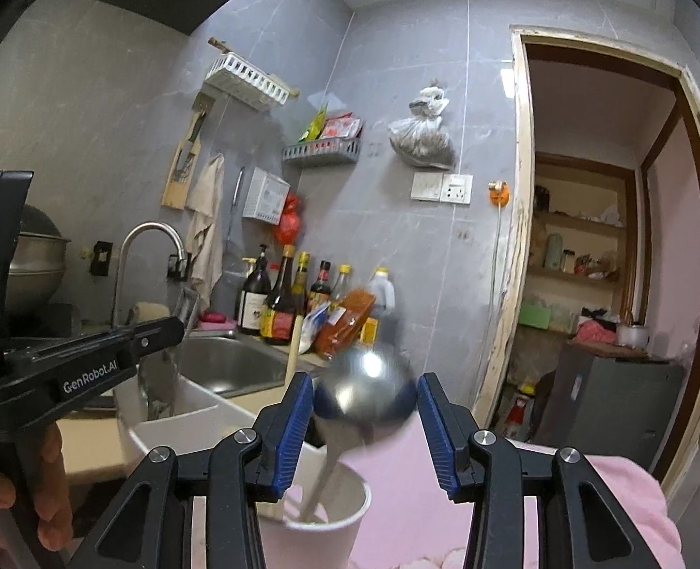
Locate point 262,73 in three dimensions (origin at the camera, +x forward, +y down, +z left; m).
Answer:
(0.678, -0.612, 0.257)

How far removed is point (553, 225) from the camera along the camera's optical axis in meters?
1.696

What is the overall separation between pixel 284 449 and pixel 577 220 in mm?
2196

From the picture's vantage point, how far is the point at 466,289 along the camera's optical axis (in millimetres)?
720

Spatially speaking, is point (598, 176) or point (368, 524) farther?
point (598, 176)

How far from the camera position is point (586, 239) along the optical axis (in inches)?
61.32

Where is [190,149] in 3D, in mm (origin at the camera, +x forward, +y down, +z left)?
(674, -376, 440)

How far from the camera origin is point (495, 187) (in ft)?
2.204

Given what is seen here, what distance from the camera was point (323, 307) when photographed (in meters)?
0.773

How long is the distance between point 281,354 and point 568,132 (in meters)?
2.284

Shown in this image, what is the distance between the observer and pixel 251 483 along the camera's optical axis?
0.061m

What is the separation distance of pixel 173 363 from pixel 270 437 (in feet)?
0.468

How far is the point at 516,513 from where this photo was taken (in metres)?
0.042

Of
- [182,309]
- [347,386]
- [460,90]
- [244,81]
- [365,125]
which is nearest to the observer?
[347,386]

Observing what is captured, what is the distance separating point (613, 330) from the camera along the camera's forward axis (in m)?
1.183

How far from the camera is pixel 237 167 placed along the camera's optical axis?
834 millimetres

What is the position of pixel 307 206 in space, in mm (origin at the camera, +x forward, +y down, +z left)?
(1031, -279, 150)

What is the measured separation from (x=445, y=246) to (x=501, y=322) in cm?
24.6

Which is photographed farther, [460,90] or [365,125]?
[365,125]

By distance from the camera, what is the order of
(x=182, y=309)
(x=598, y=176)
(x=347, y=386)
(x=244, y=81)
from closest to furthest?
(x=347, y=386) < (x=182, y=309) < (x=244, y=81) < (x=598, y=176)

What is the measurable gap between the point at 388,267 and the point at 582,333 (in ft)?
4.419

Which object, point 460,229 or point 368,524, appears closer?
point 368,524

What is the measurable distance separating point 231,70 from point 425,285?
31.49 inches
